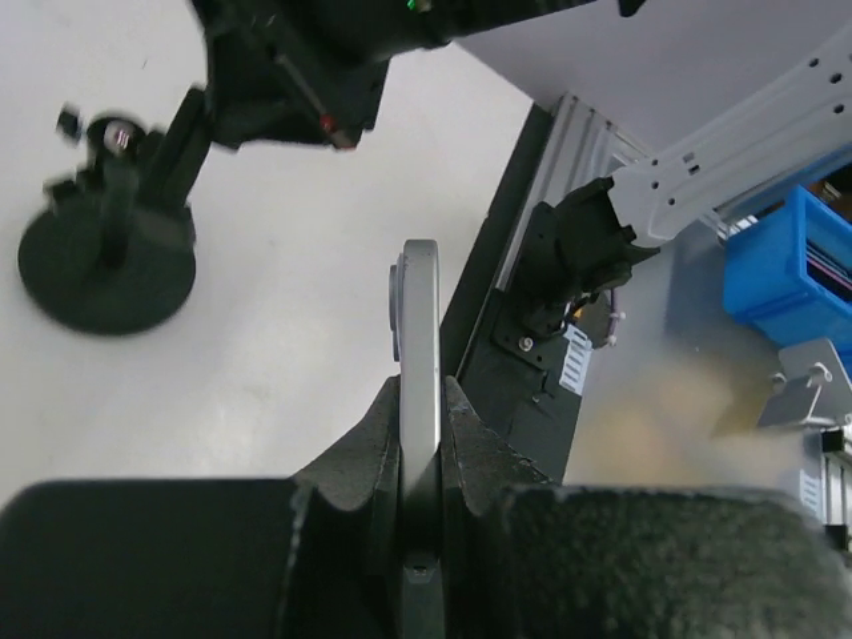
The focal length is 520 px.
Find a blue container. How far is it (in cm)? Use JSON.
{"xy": [774, 296], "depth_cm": 62.8}
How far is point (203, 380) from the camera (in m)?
0.39
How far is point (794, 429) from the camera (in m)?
0.67
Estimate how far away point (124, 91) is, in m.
0.44
